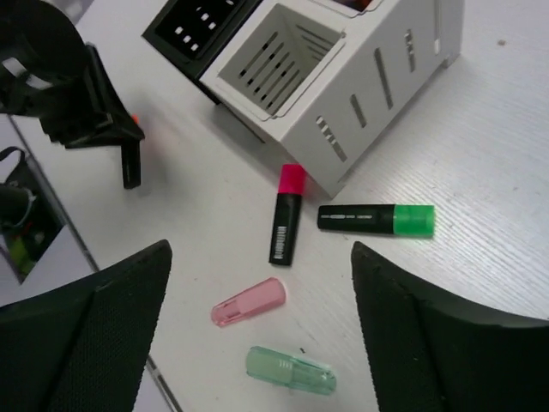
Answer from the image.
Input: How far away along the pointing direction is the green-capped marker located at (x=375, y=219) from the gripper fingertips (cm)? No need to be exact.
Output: 10 centimetres
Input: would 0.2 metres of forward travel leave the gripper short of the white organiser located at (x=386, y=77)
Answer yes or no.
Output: no
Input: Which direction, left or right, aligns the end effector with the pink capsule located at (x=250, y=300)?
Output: left
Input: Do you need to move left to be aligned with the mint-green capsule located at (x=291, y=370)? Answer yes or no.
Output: no
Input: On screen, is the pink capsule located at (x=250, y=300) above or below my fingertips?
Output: below
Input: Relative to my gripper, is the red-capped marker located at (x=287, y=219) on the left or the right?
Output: right
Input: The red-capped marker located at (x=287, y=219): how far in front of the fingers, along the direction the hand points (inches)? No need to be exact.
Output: 5 inches
